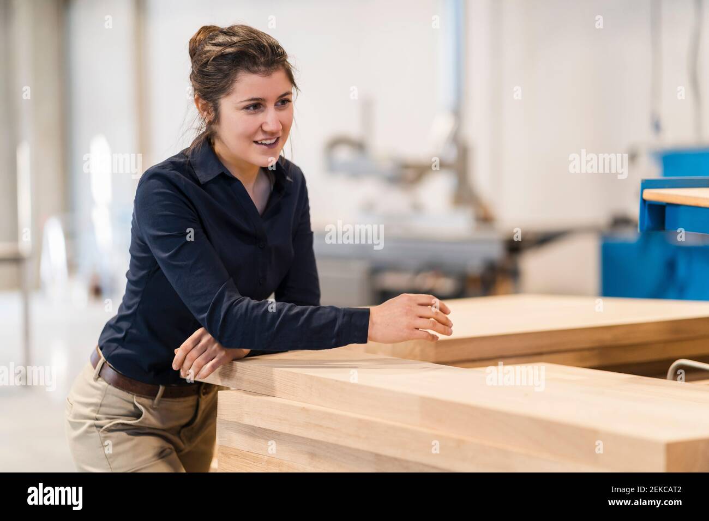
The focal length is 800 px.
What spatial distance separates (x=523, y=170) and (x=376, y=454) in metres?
5.52

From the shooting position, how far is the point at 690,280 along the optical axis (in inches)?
147

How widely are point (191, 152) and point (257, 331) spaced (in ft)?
1.26

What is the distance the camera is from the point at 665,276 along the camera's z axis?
398cm

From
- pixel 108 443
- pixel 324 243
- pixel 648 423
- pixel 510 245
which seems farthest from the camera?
pixel 324 243

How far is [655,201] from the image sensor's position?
4.86 feet

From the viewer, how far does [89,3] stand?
9438mm

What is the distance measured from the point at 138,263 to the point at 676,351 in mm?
1238

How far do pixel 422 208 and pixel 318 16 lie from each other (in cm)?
286

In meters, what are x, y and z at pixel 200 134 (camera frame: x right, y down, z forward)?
(-0.29, -0.24, 1.53)

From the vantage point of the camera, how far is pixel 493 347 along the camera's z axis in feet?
5.52

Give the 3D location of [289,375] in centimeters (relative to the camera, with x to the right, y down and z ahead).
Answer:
(-11, 19, 133)

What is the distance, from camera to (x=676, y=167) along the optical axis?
3.48 meters

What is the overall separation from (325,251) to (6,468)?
8.05ft

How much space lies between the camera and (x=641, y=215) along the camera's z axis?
4.98 ft

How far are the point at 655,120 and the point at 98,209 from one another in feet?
19.9

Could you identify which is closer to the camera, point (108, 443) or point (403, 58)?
point (108, 443)

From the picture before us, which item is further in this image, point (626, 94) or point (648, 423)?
point (626, 94)

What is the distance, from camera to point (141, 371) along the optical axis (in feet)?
4.91

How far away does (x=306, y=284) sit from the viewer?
1.69 m

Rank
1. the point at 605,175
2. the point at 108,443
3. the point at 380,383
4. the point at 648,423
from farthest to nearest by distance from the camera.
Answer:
the point at 605,175, the point at 108,443, the point at 380,383, the point at 648,423

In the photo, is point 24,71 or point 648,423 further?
point 24,71

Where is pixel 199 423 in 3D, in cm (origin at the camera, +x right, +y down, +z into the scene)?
(-32, 33, 164)
